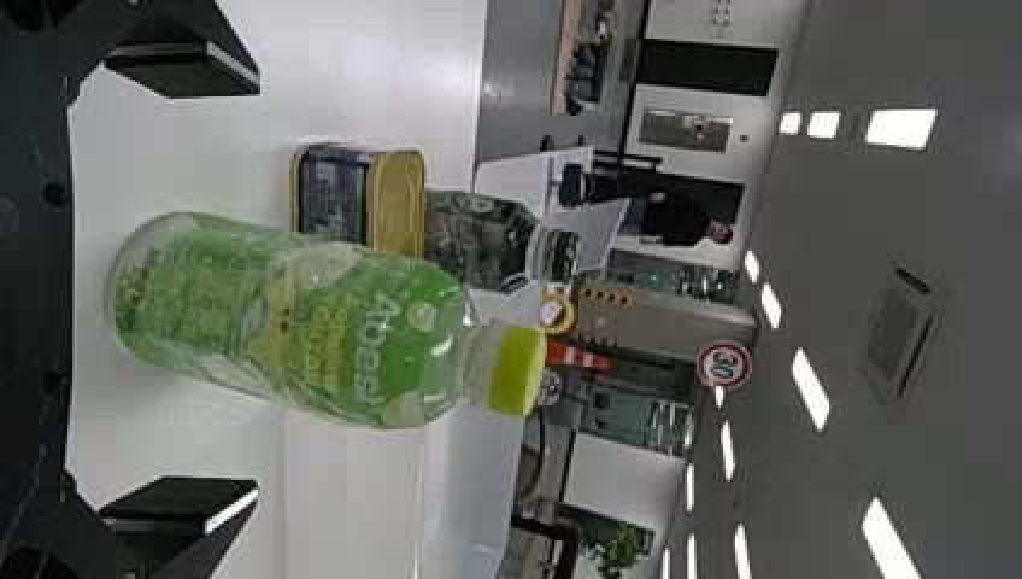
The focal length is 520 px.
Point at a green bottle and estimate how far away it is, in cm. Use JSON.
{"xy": [336, 329], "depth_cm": 16.4}
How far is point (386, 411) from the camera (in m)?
0.168
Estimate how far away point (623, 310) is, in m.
8.419
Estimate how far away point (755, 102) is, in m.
9.769
